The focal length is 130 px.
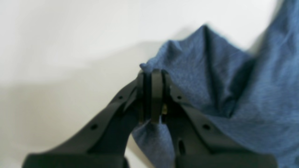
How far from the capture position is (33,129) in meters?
0.141

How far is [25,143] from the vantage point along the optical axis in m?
0.140

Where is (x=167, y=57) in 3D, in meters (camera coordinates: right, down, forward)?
(0.017, -0.031, 0.143)

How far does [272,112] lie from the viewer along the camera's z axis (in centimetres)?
14.6

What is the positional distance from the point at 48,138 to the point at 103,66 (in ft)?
0.333

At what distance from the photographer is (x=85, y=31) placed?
14.5 cm

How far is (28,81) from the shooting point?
143 mm

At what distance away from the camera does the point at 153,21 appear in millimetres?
150

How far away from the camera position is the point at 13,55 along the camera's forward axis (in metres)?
0.143

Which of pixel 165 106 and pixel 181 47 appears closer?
pixel 165 106

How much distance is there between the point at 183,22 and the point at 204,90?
0.084 metres

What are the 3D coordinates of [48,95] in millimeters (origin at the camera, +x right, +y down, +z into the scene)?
(-117, 12, 143)

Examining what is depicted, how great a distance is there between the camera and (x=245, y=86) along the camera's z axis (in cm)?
15.0

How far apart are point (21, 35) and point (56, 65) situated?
5.4 cm

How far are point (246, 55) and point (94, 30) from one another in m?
0.181

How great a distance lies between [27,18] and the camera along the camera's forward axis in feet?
0.471

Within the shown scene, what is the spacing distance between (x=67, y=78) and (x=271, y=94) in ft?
0.782

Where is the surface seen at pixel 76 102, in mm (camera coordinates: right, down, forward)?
(-86, 20, 143)

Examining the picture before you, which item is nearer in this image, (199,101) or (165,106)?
(165,106)

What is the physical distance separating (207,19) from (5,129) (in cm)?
26.8
